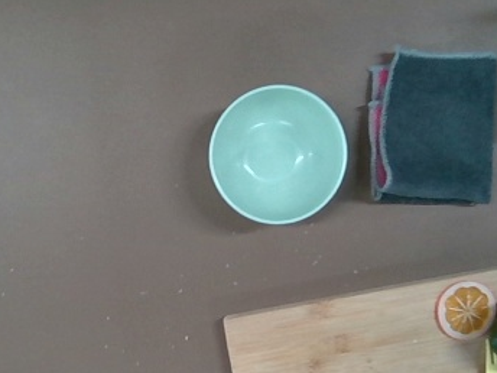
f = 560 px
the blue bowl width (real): 120 millimetres
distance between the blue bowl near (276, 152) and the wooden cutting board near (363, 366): 225 millimetres
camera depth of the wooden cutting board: 547 millimetres
